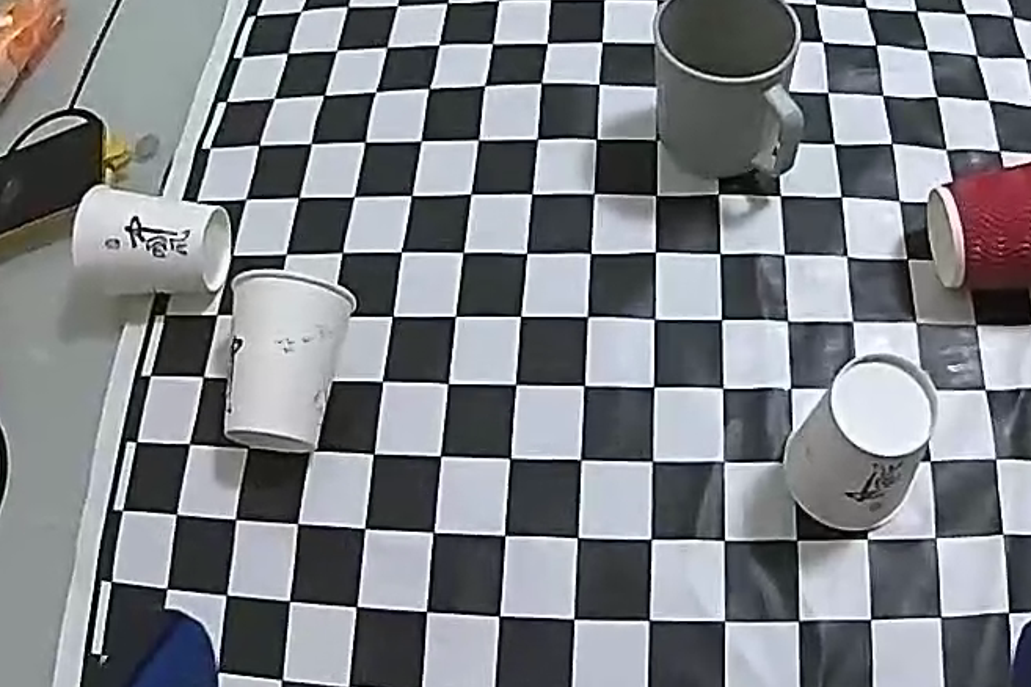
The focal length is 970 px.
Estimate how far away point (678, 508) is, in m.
0.520
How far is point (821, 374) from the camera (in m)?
0.554
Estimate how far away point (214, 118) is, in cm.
66.2
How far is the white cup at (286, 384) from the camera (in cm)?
53.2
